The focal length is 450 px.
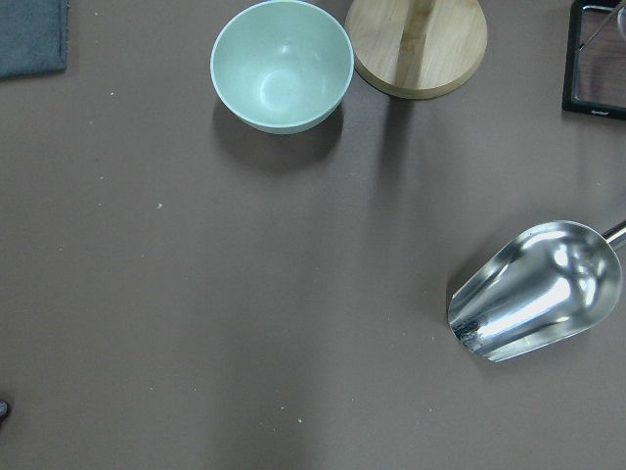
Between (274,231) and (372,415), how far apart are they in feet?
0.636

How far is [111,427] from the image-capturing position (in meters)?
0.413

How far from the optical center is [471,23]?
0.477 meters

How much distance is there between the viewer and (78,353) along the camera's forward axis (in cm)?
42.8

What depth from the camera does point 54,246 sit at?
0.450 meters

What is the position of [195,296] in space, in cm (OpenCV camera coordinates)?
(-11.5, 6.0, 43.6)

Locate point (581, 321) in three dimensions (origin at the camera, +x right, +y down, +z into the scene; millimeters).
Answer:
(231, 76, 391)

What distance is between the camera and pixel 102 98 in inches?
19.05

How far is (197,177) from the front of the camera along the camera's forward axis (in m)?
0.462

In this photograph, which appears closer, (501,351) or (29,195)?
(501,351)

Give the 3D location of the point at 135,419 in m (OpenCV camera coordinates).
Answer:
(-0.164, 0.170, 0.414)

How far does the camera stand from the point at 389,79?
18.37 inches

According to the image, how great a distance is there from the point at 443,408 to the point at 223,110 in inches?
14.35

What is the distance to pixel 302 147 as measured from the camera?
1.527 feet

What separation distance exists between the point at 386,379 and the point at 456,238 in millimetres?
150

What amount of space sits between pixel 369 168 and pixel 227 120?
6.17 inches

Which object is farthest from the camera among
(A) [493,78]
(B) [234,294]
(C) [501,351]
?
(A) [493,78]

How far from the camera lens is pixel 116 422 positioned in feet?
1.357

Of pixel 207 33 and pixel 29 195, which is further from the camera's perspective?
pixel 207 33

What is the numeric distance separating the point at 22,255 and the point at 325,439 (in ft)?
1.129

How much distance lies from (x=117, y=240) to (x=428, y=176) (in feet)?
1.040

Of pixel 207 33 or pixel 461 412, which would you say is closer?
pixel 461 412

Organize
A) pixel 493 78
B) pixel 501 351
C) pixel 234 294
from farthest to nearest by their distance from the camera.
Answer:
pixel 493 78 → pixel 234 294 → pixel 501 351
